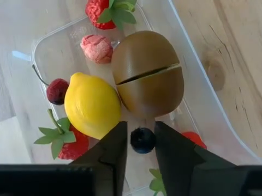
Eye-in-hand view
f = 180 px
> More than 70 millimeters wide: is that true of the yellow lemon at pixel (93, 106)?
Nope
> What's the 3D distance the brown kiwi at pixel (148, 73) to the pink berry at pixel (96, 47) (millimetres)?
They're about 52 millimeters apart.
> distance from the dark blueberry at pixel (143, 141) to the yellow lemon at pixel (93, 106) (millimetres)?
Approximately 50 millimeters.
